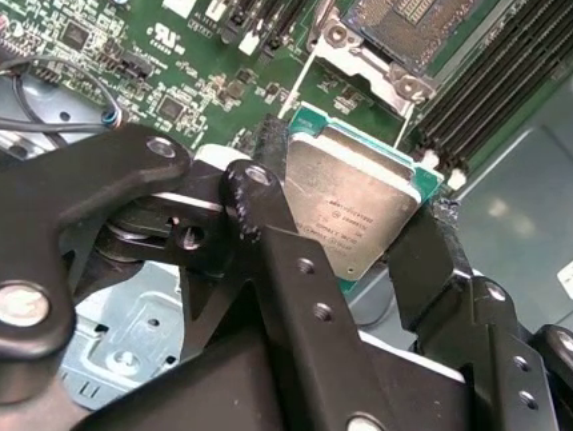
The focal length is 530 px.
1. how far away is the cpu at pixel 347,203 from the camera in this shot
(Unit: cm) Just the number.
15.0
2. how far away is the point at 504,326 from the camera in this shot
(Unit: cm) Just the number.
10.7
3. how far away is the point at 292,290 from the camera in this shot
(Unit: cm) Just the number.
8.0
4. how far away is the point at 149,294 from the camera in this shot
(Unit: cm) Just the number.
25.7
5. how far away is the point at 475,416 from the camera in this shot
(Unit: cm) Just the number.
8.2
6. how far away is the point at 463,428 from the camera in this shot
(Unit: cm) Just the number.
7.9
